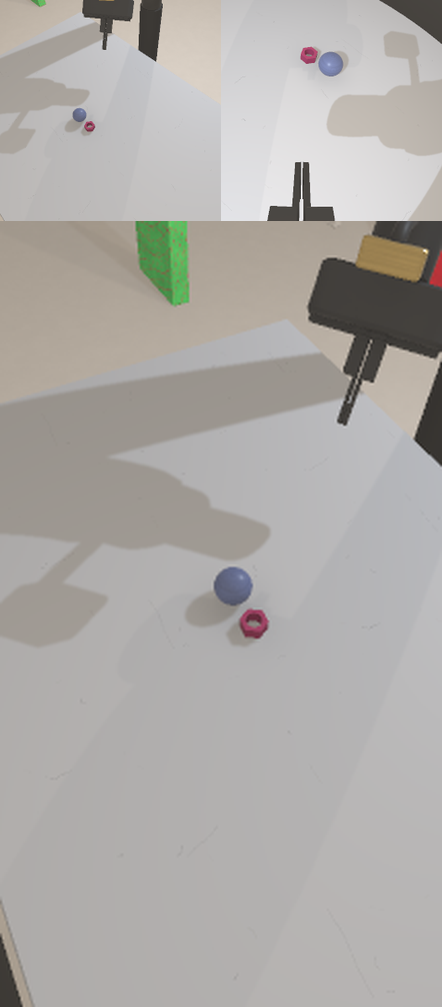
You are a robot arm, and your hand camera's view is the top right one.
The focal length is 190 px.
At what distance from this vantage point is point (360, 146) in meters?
0.274

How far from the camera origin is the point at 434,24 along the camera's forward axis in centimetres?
58.3

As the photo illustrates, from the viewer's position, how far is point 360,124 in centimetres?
28.9

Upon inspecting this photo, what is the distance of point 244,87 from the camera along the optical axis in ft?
0.902

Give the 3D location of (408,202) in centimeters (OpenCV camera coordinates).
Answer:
(12.3, 13.6, 25.4)

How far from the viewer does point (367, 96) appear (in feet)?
1.024

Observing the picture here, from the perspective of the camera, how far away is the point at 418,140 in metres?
0.299

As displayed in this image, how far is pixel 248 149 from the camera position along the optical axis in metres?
0.239

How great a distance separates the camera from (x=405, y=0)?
585 mm

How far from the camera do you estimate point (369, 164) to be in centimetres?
26.6

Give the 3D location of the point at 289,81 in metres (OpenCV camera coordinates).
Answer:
(-0.066, -0.047, 0.295)

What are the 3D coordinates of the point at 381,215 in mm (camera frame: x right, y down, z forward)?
(76, 147, 239)
